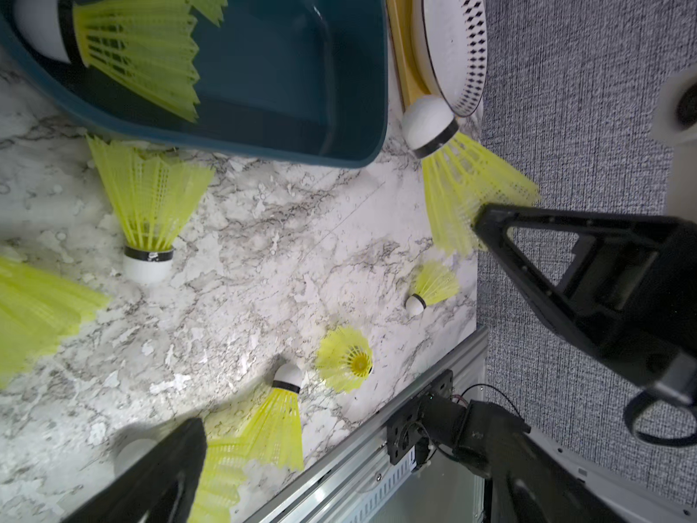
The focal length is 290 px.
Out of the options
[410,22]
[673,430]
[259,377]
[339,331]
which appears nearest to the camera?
[259,377]

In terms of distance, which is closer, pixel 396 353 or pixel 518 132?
pixel 396 353

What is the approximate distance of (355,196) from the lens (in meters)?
0.339

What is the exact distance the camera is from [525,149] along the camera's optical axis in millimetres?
617

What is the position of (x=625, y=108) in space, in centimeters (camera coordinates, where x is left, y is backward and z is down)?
(-47.1, -51.6, -24.5)

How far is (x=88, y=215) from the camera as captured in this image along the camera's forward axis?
0.558 ft

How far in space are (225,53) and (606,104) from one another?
0.638 m

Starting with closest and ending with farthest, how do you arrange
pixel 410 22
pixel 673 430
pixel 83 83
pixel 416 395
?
pixel 83 83
pixel 410 22
pixel 416 395
pixel 673 430

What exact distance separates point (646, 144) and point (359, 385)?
60.4 centimetres

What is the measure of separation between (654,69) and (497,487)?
698 mm

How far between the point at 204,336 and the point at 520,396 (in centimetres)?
72.9

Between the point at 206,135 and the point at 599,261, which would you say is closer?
the point at 599,261

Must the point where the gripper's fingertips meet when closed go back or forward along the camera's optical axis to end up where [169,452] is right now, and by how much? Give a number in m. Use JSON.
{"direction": "back", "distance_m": 0.019}

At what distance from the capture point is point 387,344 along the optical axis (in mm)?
410

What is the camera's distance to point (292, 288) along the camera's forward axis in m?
0.283

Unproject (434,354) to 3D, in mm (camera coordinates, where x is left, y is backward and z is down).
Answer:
(-151, -518, 155)

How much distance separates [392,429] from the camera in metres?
0.414

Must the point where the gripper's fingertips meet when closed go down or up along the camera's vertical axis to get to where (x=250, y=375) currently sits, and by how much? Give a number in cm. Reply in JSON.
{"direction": "down", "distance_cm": 4.3}

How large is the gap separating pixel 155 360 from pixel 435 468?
549 mm

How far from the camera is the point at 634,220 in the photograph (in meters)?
0.123

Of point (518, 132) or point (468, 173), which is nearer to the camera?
point (468, 173)

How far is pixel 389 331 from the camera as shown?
1.343 ft

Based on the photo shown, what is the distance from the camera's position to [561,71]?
0.564 meters

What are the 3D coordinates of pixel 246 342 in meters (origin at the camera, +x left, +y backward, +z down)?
(0.089, -0.251, 0.067)

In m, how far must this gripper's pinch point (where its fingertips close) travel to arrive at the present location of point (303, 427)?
0.245

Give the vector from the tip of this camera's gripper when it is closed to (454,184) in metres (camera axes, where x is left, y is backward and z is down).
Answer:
(-0.053, -0.046, -0.086)

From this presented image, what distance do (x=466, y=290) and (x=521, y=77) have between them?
0.416 meters
